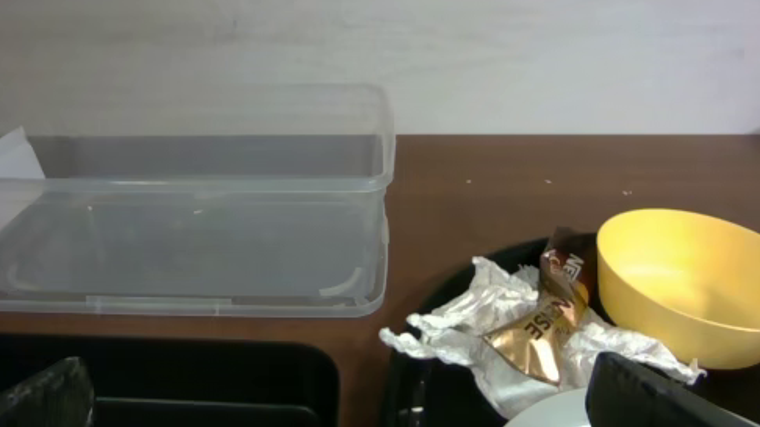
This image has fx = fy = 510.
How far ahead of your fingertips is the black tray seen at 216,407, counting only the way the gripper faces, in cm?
around 13.5 centimetres
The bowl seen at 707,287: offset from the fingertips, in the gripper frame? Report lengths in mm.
right: 255 millimetres; down: 136 millimetres; forward: 222 millimetres
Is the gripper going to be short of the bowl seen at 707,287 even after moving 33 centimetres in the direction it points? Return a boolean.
false
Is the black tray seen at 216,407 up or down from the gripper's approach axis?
down
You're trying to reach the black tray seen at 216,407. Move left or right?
left
